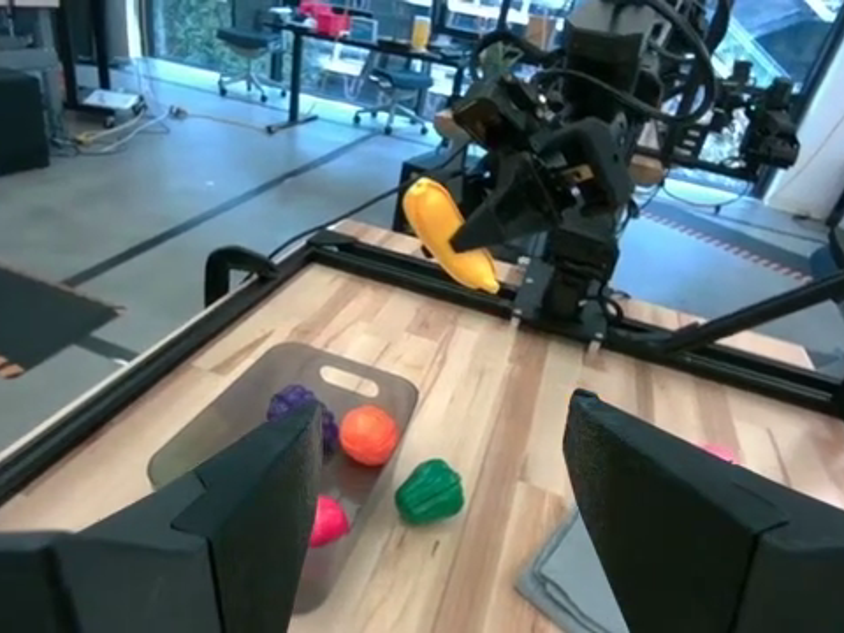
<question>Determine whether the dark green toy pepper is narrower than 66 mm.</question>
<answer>yes</answer>
